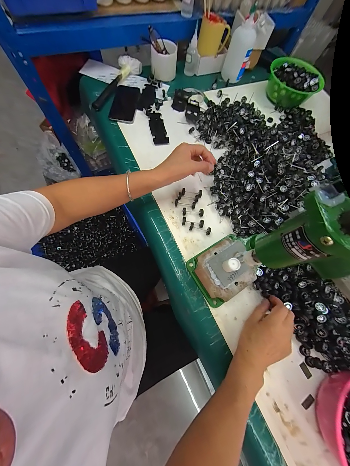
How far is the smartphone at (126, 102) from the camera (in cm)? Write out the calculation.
Edge pixels: (129, 86), (120, 122)
Physical span across the view ≈ 11.9 cm
Span in pixels = sqrt((129 - 120)^2 + (122 - 86)^2) = 37 px
Focal length ≈ 160 px
Depth = focal length * physical span / span in pixels = 160 * 11.9 / 37 = 51.5 cm
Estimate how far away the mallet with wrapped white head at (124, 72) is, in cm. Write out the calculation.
Edge pixels: (129, 56), (96, 110)
Physical span across the view ≈ 21.2 cm
Span in pixels = sqrt((129 - 96)^2 + (110 - 56)^2) = 63 px
Depth = focal length * physical span / span in pixels = 160 * 21.2 / 63 = 53.8 cm
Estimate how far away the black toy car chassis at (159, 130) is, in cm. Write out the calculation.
Edge pixels: (153, 111), (162, 145)
Physical span across the view ≈ 10.8 cm
Span in pixels = sqrt((162 - 153)^2 + (145 - 111)^2) = 35 px
Depth = focal length * physical span / span in pixels = 160 * 10.8 / 35 = 49.4 cm
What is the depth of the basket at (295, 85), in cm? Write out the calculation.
Edge pixels: (267, 83), (324, 83)
Physical span across the view ≈ 21.0 cm
Span in pixels = 324 - 267 = 57 px
Depth = focal length * physical span / span in pixels = 160 * 21.0 / 57 = 58.9 cm
